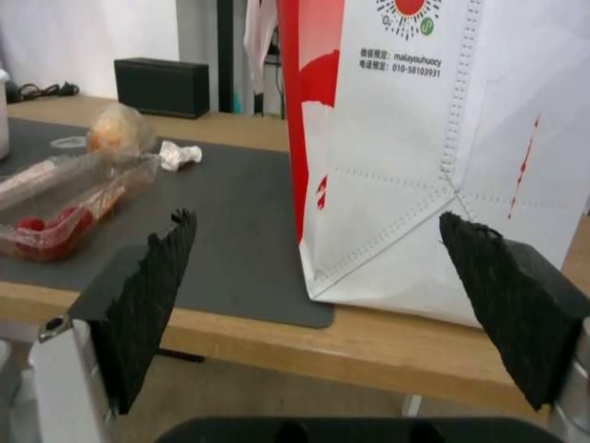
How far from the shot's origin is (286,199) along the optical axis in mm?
462

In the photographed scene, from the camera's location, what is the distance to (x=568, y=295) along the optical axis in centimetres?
7.7

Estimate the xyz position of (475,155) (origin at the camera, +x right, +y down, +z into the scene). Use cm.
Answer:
(13.0, -3.6, 21.7)

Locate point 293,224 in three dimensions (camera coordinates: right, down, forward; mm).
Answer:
(-4, 2, 404)

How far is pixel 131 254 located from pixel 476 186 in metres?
0.228

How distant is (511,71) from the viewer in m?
0.198

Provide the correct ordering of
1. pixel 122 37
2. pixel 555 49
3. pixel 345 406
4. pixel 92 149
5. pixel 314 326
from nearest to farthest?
1. pixel 555 49
2. pixel 314 326
3. pixel 92 149
4. pixel 122 37
5. pixel 345 406

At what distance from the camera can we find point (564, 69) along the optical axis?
19.3cm

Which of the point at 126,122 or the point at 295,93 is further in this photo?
the point at 126,122

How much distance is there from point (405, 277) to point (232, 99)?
2.954 feet

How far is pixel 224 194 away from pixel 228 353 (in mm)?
234

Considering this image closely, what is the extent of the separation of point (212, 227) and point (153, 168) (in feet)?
0.421

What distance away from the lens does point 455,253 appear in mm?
115

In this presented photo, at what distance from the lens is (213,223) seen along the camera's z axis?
0.388m

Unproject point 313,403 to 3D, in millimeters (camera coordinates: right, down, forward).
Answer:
(64, 512, 1128)

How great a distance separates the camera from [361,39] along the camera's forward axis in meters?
0.213

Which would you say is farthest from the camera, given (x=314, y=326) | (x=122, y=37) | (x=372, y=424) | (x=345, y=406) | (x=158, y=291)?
(x=345, y=406)

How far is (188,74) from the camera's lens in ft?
2.391

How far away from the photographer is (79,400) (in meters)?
0.055

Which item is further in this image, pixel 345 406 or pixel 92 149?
pixel 345 406

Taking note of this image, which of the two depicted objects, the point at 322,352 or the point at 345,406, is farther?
the point at 345,406

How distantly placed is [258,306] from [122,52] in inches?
33.78

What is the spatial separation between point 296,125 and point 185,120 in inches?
22.17
